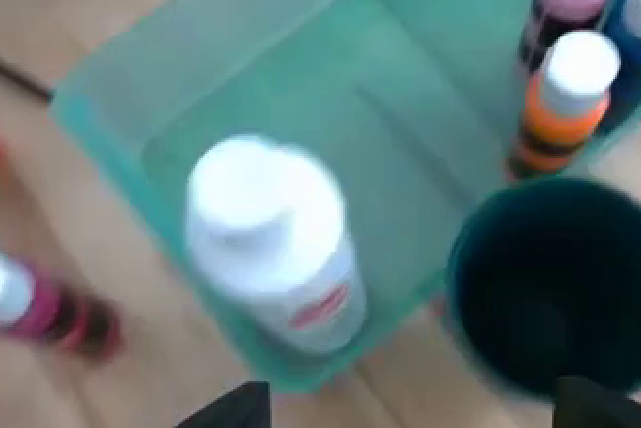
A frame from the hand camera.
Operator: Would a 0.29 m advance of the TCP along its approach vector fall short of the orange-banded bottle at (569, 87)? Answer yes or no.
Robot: no
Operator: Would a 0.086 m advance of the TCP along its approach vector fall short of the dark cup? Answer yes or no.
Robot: yes
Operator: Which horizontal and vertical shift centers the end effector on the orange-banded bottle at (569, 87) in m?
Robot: In its own frame, the gripper should go toward the orange-banded bottle at (569, 87) by 0.067 m to the right and 0.044 m up.
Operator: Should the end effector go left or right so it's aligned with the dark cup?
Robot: Horizontally, the dark cup is offset from the gripper to the right.
